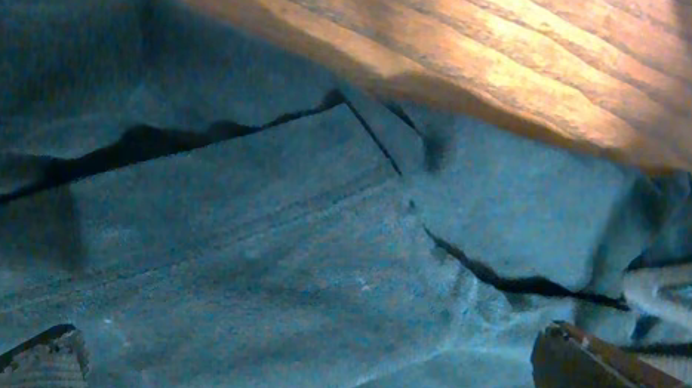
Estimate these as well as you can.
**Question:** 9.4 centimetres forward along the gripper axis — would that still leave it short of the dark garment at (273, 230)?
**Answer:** Nope.

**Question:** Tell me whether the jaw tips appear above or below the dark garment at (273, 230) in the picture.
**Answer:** Below.

